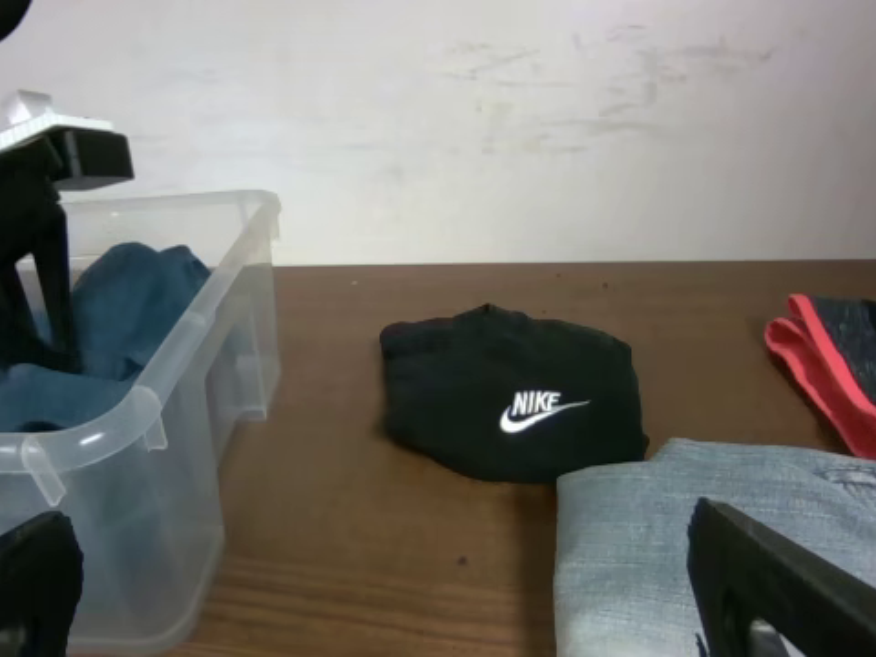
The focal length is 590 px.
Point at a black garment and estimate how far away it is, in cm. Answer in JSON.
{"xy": [513, 398], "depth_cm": 35.3}
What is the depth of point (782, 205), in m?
0.529
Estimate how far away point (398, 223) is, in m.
0.599
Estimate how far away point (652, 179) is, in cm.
53.6
